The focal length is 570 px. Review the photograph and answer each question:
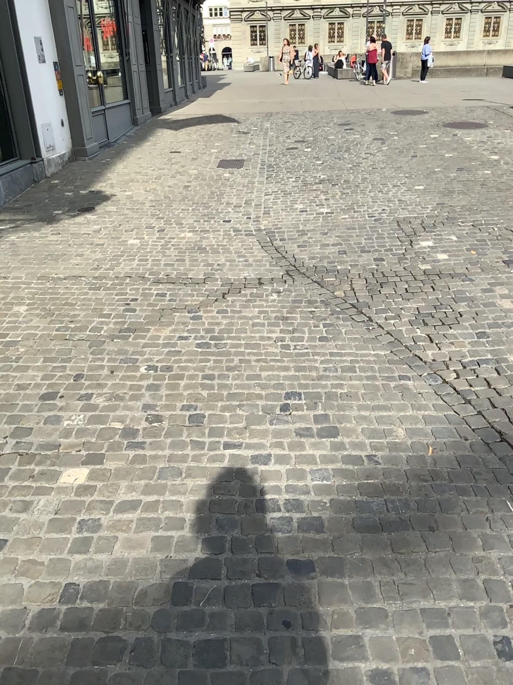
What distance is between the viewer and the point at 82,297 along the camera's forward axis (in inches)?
157

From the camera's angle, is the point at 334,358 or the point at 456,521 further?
the point at 334,358

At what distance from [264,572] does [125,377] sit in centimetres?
146

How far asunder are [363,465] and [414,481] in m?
0.21

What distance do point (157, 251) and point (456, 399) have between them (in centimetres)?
289

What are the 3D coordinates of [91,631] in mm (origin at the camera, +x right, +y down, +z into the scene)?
(-485, 873, 1679)

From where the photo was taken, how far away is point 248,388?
2.94 m

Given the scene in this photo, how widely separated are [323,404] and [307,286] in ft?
5.04

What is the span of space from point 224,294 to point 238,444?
173 cm

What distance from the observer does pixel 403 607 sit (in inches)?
69.3

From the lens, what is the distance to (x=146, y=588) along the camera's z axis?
1814 millimetres

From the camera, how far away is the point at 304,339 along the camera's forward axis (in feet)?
11.3

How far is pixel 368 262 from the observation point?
453cm

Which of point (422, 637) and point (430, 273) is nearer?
point (422, 637)

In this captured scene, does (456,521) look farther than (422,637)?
Yes

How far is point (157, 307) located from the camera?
12.6ft

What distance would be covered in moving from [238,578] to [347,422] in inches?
40.2

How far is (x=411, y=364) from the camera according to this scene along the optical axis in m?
3.15

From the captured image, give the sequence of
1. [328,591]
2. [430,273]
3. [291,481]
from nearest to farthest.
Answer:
[328,591]
[291,481]
[430,273]

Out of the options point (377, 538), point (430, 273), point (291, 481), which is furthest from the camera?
point (430, 273)

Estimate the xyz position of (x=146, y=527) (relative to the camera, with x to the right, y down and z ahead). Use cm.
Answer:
(-39, 69, 206)

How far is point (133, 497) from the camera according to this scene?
7.21 feet

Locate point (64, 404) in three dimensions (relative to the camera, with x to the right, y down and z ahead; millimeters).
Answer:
(-936, 337, 2785)
